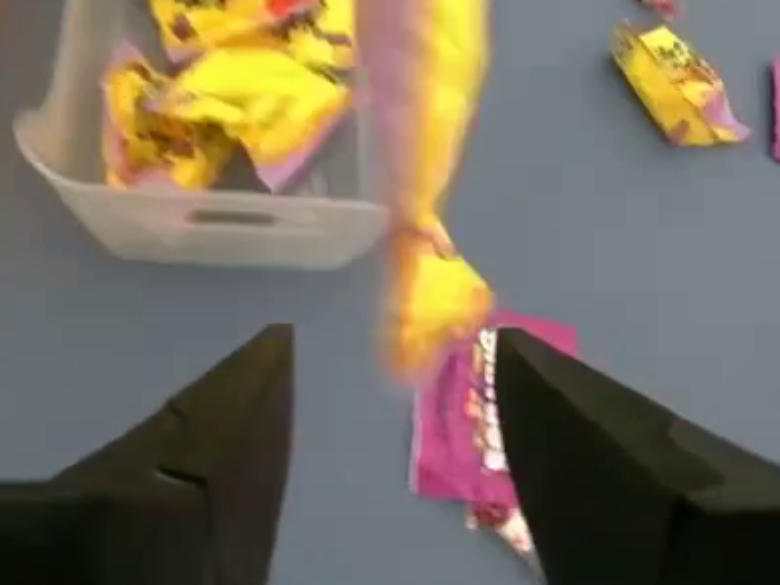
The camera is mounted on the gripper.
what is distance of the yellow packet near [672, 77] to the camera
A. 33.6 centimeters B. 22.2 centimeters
A
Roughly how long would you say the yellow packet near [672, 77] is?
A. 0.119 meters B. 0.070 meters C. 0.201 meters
B
